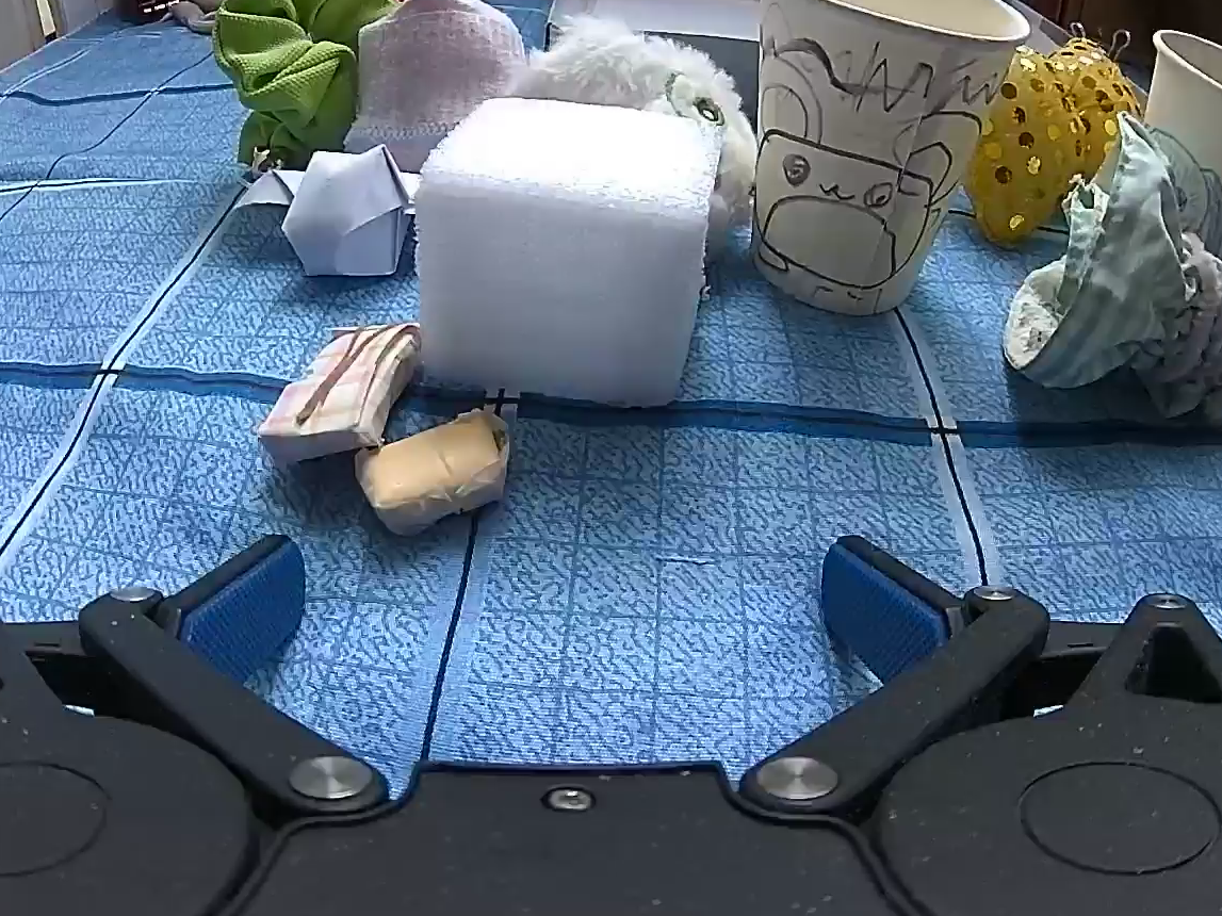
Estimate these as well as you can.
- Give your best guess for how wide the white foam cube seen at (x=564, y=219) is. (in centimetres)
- I'd put it at 6.0 centimetres.
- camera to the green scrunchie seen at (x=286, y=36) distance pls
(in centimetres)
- 24.2 centimetres from the camera.
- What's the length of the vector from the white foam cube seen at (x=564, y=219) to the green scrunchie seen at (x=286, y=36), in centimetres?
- Somewhere around 15.0 centimetres.
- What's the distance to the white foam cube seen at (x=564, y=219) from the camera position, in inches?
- The white foam cube seen at (x=564, y=219) sits about 6.2 inches away.
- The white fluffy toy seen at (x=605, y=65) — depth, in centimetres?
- 22.5 centimetres.
